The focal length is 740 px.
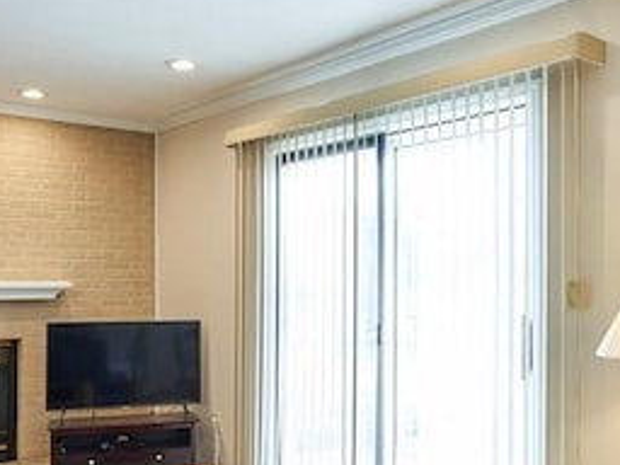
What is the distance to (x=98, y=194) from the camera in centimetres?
530

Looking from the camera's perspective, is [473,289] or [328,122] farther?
[328,122]

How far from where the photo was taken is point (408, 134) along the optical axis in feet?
11.1

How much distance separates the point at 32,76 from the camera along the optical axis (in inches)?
169

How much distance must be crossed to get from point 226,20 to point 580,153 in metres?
1.63

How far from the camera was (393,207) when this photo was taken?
11.4ft

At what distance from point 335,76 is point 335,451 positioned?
1.94 m

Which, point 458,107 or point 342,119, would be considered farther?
point 342,119

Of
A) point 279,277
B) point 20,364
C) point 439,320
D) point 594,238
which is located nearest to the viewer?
point 594,238

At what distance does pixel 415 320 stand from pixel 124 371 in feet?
7.14

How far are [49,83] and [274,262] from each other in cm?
173

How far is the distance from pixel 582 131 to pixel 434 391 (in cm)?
126

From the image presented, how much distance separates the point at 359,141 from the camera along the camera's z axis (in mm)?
3645

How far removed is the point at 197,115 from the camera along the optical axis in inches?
198

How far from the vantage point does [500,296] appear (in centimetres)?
292

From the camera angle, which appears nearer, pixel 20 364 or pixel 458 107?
pixel 458 107

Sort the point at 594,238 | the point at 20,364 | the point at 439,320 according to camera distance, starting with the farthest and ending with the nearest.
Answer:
the point at 20,364 → the point at 439,320 → the point at 594,238

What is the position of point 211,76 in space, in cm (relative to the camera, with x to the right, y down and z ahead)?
(-56, -89, 432)

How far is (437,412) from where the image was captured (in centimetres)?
320

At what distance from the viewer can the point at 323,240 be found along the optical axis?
387 cm

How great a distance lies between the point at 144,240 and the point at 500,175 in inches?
127

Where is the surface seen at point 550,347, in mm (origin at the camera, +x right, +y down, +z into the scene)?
(906, 435, 2752)

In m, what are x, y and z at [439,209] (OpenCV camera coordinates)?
(0.56, -0.09, 3.21)
